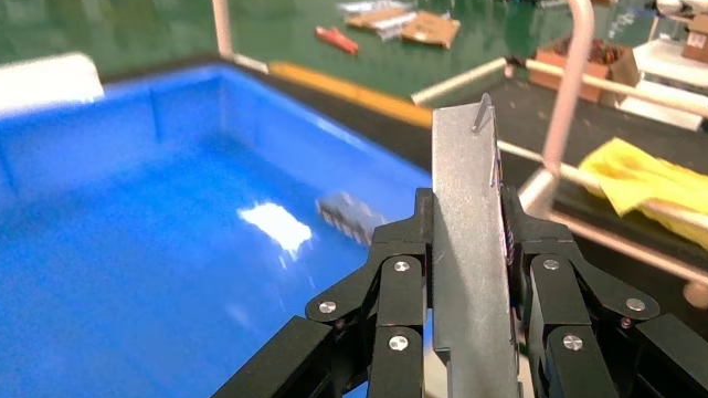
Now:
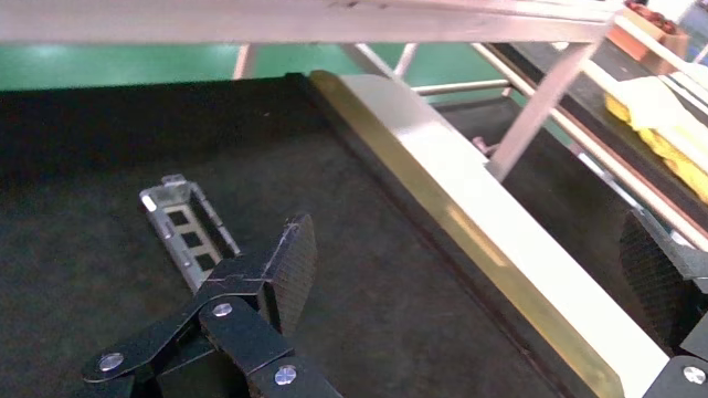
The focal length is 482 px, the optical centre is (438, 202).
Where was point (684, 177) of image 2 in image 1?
[681, 233]
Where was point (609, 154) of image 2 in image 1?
[605, 234]
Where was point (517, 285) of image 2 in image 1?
out of view
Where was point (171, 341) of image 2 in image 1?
on the gripper
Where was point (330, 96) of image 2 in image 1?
hidden
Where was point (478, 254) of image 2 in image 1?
out of view
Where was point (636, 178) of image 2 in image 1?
[639, 249]
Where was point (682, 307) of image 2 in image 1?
on the gripper
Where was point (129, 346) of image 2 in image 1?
on the gripper
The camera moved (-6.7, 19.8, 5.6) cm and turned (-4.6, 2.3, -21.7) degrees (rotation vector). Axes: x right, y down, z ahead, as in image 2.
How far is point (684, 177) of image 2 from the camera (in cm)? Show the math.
Match in image 1: (681, 233)
Lens distortion: small
Without the rotation = (681, 233) rotated by (4.6, -2.3, 21.7) degrees = (635, 277)
Disparity in y = 277 - 177 = 100 px
Pixels from centre = 277 - 202 = 75 px
Depth = (focal length * move down - pixels from centre * move ahead) / disparity = (482 * 19.8 - 75 * 5.6) / 100 = (9543.6 - 420) / 100 = 9123.6 / 100 = 91.2 cm
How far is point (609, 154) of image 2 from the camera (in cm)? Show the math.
Match in image 1: (605, 234)
Lens distortion: small
Without the rotation = (605, 234) rotated by (4.6, -2.3, 21.7) degrees = (567, 251)
Disparity in y = 251 - 154 = 97 px
Pixels from centre = 251 - 202 = 49 px
Depth = (focal length * move down - pixels from centre * move ahead) / disparity = (482 * 19.8 - 49 * 5.6) / 97 = (9543.6 - 274.4) / 97 = 9269.2 / 97 = 95.6 cm
